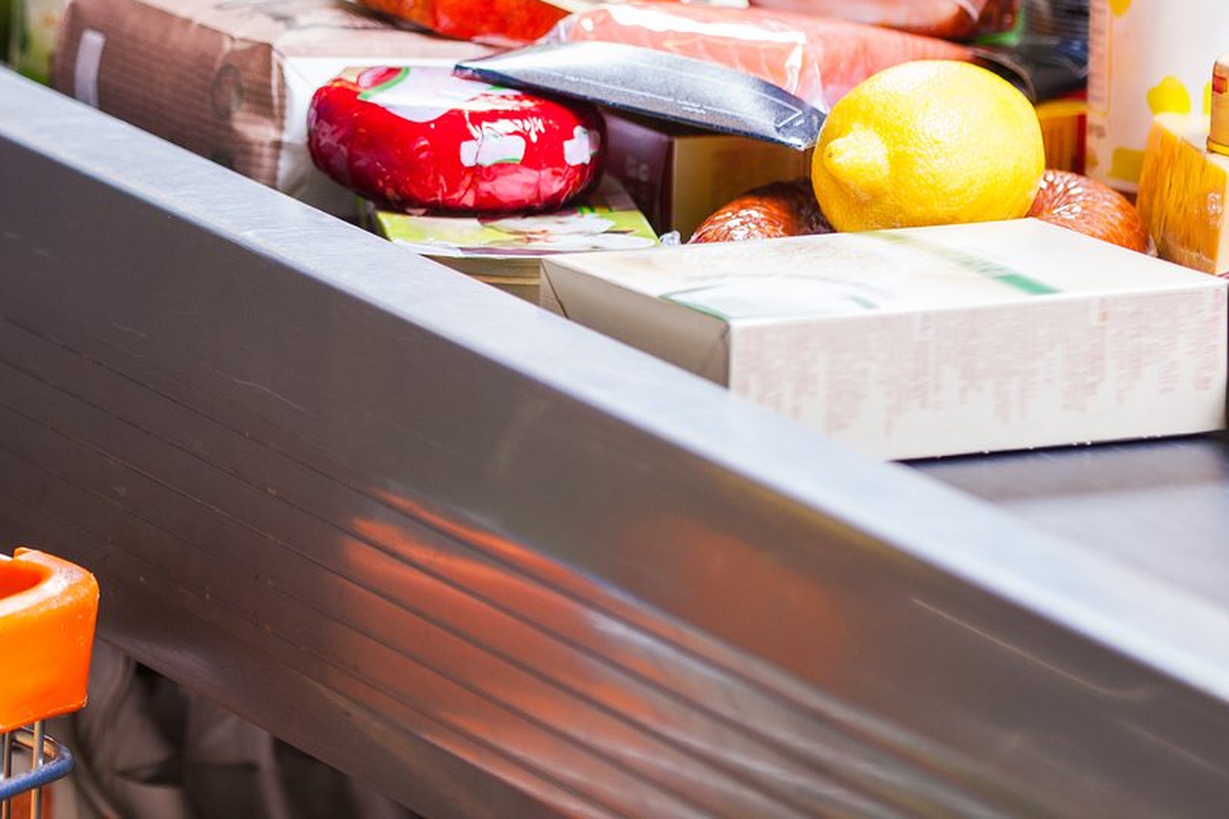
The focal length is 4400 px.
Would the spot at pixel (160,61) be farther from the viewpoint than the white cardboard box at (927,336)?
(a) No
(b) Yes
(b)
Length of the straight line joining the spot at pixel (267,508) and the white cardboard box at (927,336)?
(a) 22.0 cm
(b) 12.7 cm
(a)
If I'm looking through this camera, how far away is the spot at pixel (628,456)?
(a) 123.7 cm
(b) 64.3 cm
(a)
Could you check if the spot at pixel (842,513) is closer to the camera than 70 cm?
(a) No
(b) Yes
(a)
